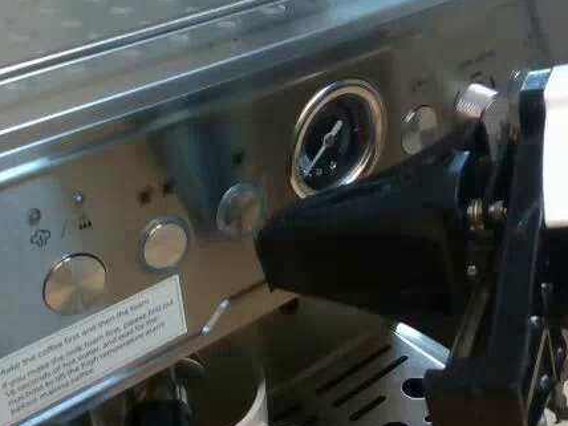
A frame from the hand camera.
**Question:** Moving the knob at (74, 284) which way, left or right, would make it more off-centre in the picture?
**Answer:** left

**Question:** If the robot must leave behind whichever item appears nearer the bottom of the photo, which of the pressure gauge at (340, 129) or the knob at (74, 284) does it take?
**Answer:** the pressure gauge

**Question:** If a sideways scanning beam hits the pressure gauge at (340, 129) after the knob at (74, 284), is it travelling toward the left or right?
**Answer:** right

